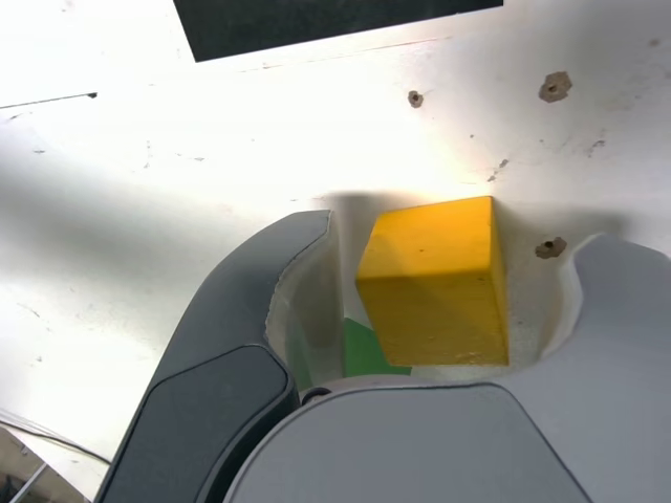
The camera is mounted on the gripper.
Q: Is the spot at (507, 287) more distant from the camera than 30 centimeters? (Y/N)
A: N.
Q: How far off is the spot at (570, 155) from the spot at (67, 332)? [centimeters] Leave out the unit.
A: 32.7
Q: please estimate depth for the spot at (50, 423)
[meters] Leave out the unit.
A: 0.443
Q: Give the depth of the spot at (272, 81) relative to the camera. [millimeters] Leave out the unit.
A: 136
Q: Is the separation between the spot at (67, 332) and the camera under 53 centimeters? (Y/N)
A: Y.
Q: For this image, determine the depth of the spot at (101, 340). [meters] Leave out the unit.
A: 0.285
